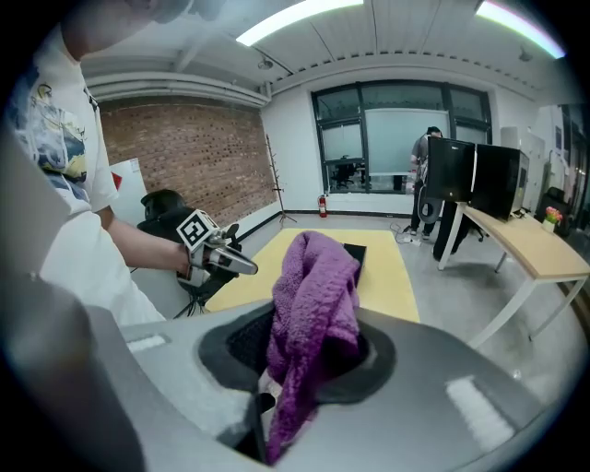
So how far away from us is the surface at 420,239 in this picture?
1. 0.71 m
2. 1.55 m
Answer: 2
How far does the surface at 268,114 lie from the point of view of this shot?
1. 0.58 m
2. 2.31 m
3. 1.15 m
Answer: 2
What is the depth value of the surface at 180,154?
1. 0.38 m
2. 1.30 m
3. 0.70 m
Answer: 2
